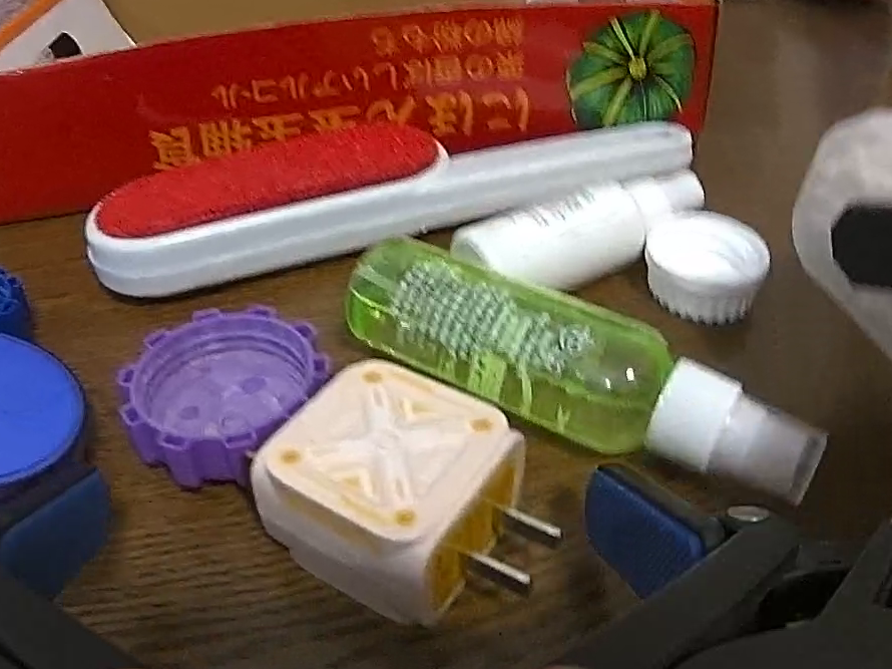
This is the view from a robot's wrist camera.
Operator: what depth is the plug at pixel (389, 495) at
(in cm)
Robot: 13.6 cm
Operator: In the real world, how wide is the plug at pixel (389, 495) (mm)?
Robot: 52 mm
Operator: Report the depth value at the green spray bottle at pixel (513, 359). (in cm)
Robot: 17.5 cm
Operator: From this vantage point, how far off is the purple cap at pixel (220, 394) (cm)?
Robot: 18.5 cm
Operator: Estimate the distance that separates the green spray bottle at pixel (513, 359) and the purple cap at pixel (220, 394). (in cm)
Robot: 7.3 cm
